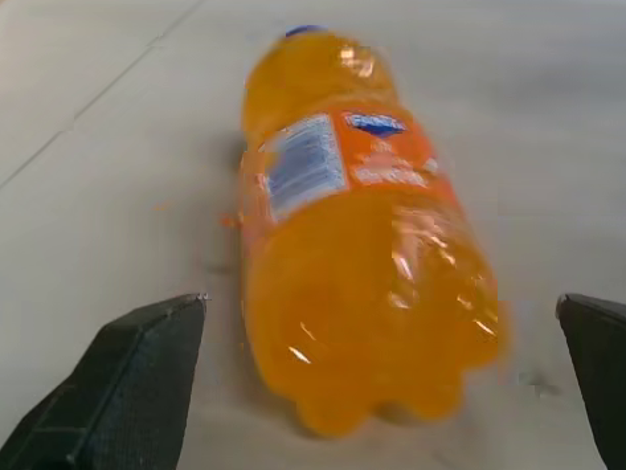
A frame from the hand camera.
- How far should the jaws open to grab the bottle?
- About 5.6 cm
